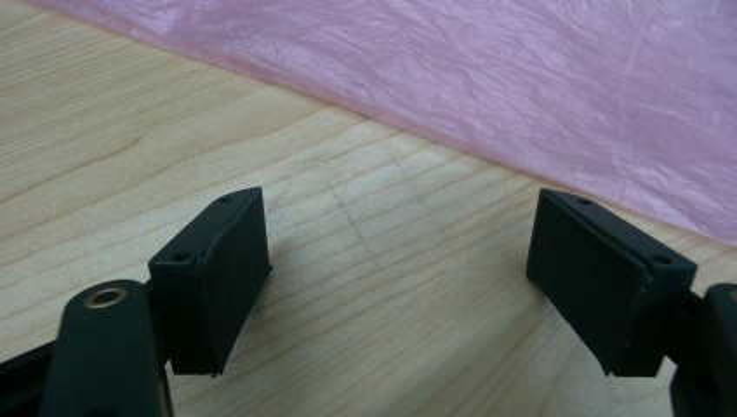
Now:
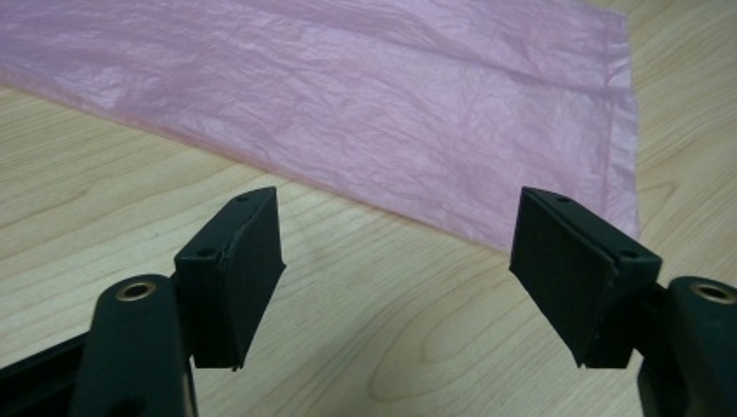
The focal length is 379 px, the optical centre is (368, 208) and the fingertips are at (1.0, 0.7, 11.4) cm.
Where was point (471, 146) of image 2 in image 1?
[647, 89]
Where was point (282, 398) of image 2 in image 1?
out of view
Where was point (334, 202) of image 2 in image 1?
[463, 161]
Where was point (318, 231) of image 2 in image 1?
[443, 201]
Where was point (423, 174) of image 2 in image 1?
[584, 126]
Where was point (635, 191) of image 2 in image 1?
out of view
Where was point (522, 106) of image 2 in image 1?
[722, 31]
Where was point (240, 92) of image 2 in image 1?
[327, 12]
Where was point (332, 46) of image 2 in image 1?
out of view
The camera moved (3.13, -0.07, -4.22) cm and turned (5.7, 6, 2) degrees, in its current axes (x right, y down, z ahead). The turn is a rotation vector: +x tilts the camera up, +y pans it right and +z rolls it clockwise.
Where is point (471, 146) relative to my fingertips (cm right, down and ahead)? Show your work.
In image 1: (647, 89)
Lens distortion: small
With the camera's turn undone = (647, 89) rotated by (-5.7, -6, -2) degrees = (581, 128)
Disparity in x = 581 - 471 = 110 px
Pixels from centre = 581 - 368 = 213 px
Depth = (focal length * move right - pixels from centre * move ahead) / disparity = (379 * 3.13 - 213 * (-4.22)) / 110 = (1186.27 - (-898.86)) / 110 = 2085.13 / 110 = 19.0 cm
Right of the camera = (x - centre x) * depth / focal length = (471 - 368) * 19.0 / 379 = 5.2 cm
Down from the camera = (y - centre y) * depth / focal length = (146 - 208) * 19.0 / 379 = -3.1 cm
Offset = (right, down, depth) - fingertips = (5.2, -3.1, 19.0) - (1.0, 0.7, 11.4) = (4.2, -3.8, 7.6) cm
Between the fingers? no
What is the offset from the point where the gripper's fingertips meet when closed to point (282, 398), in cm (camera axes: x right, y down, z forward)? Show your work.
In image 1: out of view, so can't triangulate
Depth by eye ~ 12.1 cm
Right of the camera = (x - centre x) * depth / focal length = (282 - 368) * 12.1 / 379 = -2.7 cm
Down from the camera = (y - centre y) * depth / focal length = (398 - 208) * 12.1 / 379 = 6.1 cm
Offset = (right, down, depth) - fingertips = (-2.7, 6.1, 12.1) - (1.0, 0.7, 11.4) = (-3.7, 5.4, 0.7) cm
Between the fingers? no
